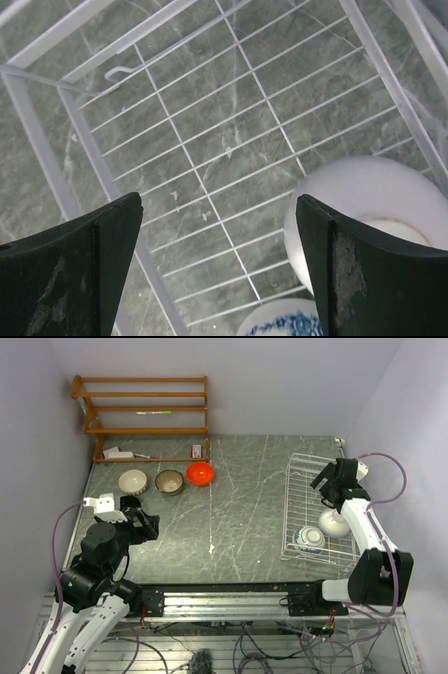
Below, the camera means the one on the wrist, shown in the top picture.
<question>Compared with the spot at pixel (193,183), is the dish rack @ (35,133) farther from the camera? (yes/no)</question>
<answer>no</answer>
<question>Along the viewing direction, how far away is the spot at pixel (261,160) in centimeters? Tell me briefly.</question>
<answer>About 27.8 centimetres.</answer>
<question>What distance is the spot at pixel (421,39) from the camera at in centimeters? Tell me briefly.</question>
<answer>Roughly 14.5 centimetres.</answer>
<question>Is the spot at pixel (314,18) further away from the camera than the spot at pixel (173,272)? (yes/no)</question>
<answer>no</answer>
